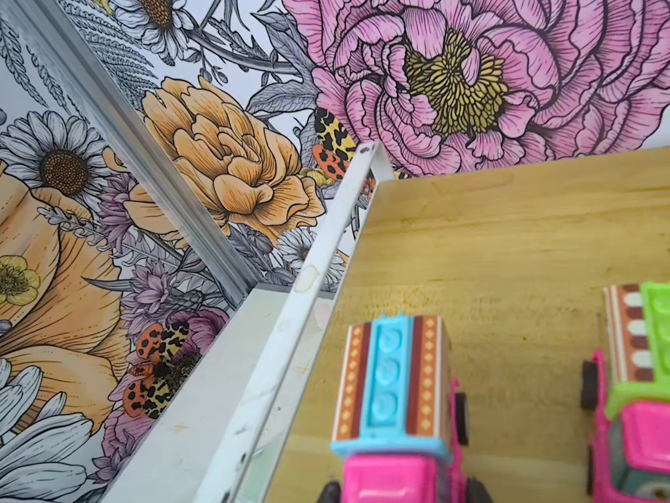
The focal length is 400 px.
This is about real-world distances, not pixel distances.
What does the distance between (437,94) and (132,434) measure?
0.651m

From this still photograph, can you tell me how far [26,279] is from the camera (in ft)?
1.869

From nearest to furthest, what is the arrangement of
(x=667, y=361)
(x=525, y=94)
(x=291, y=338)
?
(x=667, y=361)
(x=291, y=338)
(x=525, y=94)

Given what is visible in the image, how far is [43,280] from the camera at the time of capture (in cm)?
58.3

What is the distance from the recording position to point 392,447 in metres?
0.080

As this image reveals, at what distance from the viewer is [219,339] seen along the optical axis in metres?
0.719

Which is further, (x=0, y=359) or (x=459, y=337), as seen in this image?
(x=0, y=359)

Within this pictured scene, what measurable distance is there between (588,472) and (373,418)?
60mm

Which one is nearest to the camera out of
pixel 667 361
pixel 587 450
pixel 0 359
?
pixel 667 361

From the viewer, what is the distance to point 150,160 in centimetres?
66.2

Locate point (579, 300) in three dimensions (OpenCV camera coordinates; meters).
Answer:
(0.085, 0.016, 0.127)

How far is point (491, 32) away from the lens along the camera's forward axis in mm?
322

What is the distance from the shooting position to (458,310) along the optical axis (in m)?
0.145

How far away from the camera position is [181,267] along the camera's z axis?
733 mm

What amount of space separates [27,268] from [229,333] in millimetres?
274

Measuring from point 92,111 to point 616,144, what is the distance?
0.640 metres

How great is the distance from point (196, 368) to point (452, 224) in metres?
0.610

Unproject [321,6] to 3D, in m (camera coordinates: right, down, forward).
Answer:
(-0.008, -0.209, 0.388)

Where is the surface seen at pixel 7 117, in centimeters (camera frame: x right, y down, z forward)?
(-37.2, -14.4, 55.1)

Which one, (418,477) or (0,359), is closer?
(418,477)

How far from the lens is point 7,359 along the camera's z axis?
558 mm

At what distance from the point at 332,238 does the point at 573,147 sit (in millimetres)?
296

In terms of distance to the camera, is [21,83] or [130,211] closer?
[21,83]
